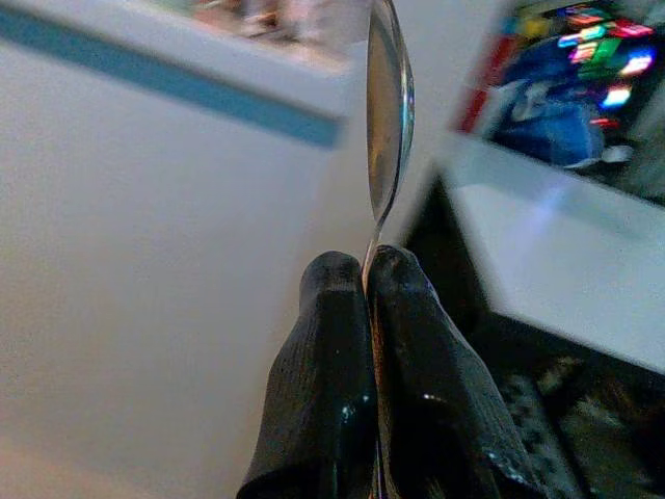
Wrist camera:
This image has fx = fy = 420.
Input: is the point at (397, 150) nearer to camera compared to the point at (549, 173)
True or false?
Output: true
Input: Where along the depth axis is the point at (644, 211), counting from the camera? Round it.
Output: 75 centimetres
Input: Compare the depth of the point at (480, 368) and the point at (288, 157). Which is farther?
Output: the point at (288, 157)
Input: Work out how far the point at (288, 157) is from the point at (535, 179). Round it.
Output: 48 centimetres
